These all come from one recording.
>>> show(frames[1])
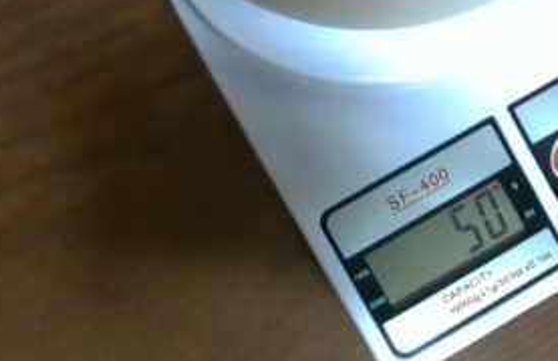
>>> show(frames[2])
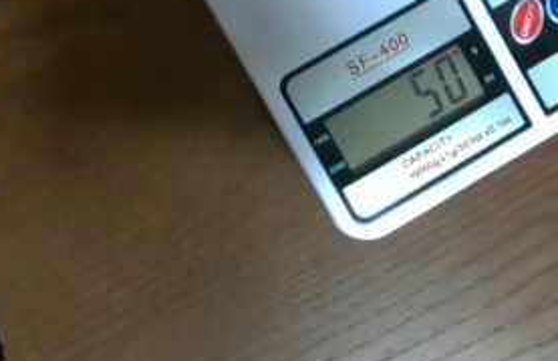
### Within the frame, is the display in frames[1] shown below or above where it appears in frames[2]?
Below

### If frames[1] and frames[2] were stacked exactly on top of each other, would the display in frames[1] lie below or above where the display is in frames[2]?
Below

